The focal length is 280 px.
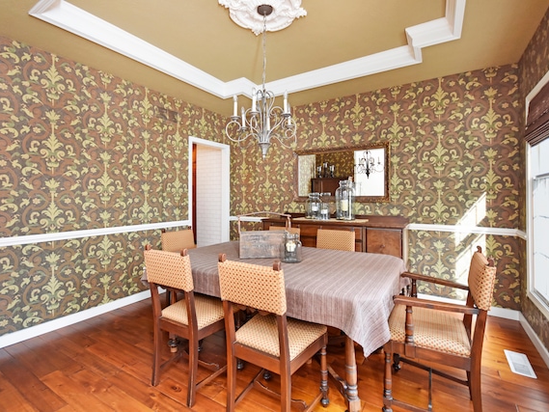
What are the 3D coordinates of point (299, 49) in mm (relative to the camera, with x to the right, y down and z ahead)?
(268, -1659, 2968)

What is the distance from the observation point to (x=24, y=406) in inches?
70.0

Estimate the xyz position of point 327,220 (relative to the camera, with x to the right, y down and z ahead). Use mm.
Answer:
(663, 180, 3478)

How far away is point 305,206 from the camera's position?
426cm

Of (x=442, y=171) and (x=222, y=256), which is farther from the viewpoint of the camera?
(x=442, y=171)

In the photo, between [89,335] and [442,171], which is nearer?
[89,335]

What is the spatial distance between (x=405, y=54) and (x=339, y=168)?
1545 millimetres

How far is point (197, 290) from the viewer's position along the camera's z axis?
6.64 feet

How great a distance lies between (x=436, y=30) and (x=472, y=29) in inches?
10.9

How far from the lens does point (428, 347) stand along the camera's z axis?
155 cm

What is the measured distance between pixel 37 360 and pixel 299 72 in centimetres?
388

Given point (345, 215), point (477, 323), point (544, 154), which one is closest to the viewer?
point (477, 323)

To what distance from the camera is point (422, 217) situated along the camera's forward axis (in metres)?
3.42

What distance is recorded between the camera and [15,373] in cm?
211

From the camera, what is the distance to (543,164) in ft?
7.92

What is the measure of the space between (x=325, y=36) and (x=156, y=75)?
1969mm

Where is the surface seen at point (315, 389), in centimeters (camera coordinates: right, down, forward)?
(27, 123, 187)

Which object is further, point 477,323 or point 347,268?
point 347,268

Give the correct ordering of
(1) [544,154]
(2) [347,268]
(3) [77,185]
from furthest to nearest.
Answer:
(3) [77,185] > (1) [544,154] > (2) [347,268]

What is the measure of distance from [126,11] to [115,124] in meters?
1.34

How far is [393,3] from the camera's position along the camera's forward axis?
7.45 ft

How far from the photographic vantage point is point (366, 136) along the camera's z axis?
377cm

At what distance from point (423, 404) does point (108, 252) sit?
3.34m
